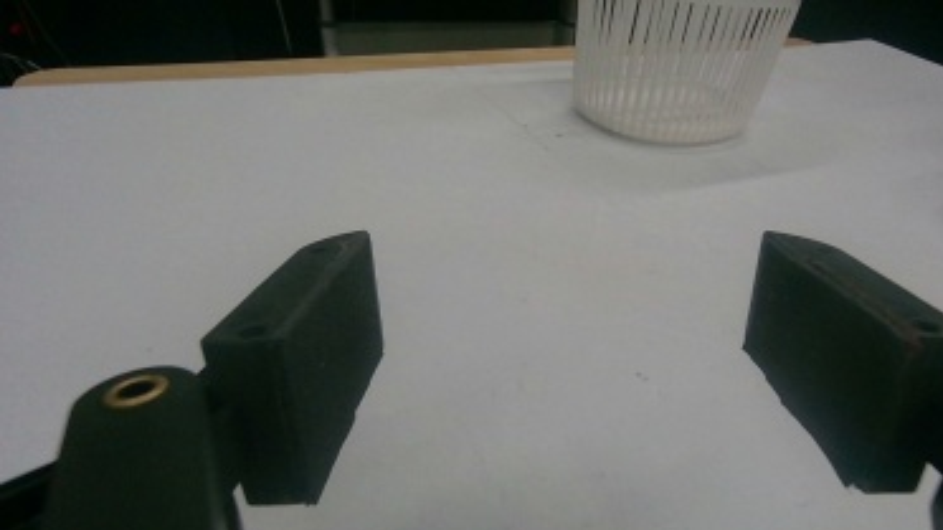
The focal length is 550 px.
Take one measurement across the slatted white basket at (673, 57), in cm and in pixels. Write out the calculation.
Real size ≈ 11.9 cm
Edge pixels: (576, 72), (769, 72)
Size in pixels = 769 - 576 = 193 px
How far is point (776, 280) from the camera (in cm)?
10.5
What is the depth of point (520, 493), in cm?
15.2
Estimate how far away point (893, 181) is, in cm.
35.0
